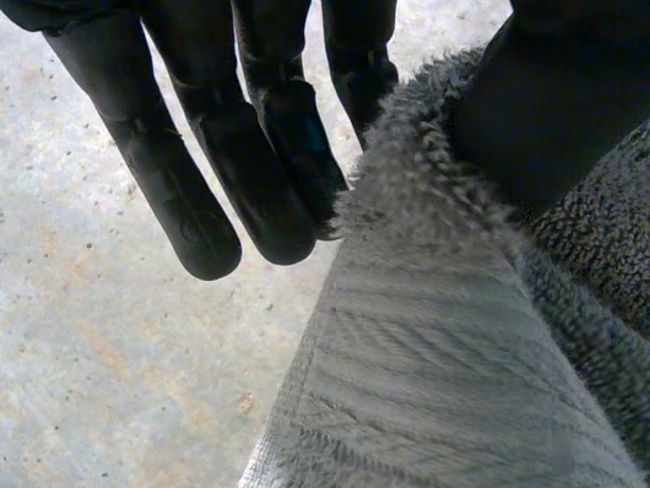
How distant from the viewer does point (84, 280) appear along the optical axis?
0.711m

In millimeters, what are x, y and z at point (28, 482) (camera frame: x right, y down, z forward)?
(-392, 317, 630)

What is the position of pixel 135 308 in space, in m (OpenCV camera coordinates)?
(-0.274, 0.094, 0.700)

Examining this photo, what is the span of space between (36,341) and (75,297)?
0.079 metres

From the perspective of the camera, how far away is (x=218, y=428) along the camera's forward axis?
653 millimetres

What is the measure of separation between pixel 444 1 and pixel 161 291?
69.9 centimetres

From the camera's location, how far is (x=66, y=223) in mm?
735

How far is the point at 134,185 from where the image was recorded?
0.754m

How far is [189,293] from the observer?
27.86 inches

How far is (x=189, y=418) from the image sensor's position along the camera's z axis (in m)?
0.656

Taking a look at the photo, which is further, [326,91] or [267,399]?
[326,91]

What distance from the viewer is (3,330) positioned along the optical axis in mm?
687

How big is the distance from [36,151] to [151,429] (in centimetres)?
46.9

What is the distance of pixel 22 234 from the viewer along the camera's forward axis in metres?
0.729

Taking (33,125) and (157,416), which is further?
(33,125)

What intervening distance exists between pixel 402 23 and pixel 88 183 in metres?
0.591

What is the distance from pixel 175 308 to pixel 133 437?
18.3 cm

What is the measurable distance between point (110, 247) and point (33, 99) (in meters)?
0.290

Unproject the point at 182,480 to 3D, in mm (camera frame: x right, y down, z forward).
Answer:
(-191, 316, 633)

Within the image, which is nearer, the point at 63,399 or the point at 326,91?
the point at 63,399

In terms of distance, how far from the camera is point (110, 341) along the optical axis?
68.6 cm
